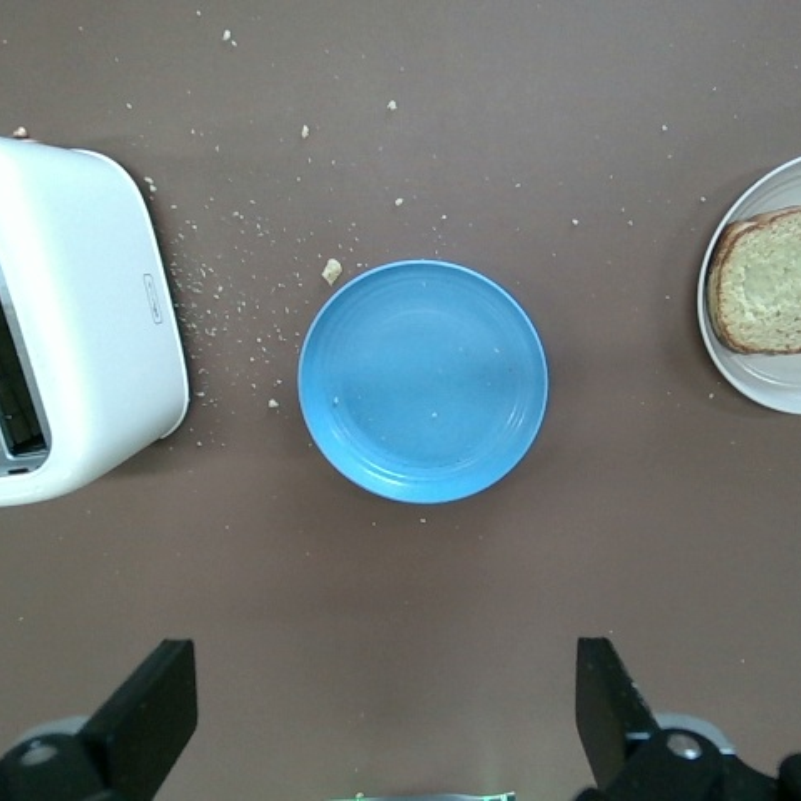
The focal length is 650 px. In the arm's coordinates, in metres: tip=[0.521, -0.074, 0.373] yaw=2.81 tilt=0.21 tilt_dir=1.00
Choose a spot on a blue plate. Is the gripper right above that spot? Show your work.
Blue plate: at (421, 367)
Where the gripper would land: (439, 350)
Offset right in the image ≈ -0.015 m
Offset up in the image ≈ -0.015 m
Image right, in the arm's axes = (cos(yaw), sin(yaw)) = (cos(2.81), sin(2.81)) = (-0.946, 0.326)
Image up, in the arm's axes = (-sin(yaw), cos(yaw)) = (-0.326, -0.946)
Move = offset right * image right + offset up * image up = -0.015 * (-0.946, 0.326) + (-0.015) * (-0.326, -0.946) = (0.019, 0.009) m
Target = tip + move = (0.521, -0.074) + (0.019, 0.009) = (0.540, -0.065) m
Distance to move = sqrt(0.019^2 + 0.009^2) = 0.021 m
Lined up (within 0.02 m)? 0.021 >= 0.02, so no
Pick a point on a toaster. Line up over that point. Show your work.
Toaster: at (29, 241)
Where the gripper would land: (439, 350)
Offset right in the image ≈ -0.226 m
Offset up in the image ≈ 0.097 m
Image right, in the arm's axes = (cos(yaw), sin(yaw)) = (cos(2.81), sin(2.81)) = (-0.946, 0.326)
Image up, in the arm's axes = (-sin(yaw), cos(yaw)) = (-0.326, -0.946)
Move = offset right * image right + offset up * image up = -0.226 * (-0.946, 0.326) + 0.097 * (-0.326, -0.946) = (0.182, -0.165) m
Target = tip + move = (0.521, -0.074) + (0.182, -0.165) = (0.703, -0.239) m
Distance to move = sqrt(0.182^2 + (-0.165)^2) = 0.246 m
Already lined up (within 0.02 m)? 0.246 >= 0.02, so no
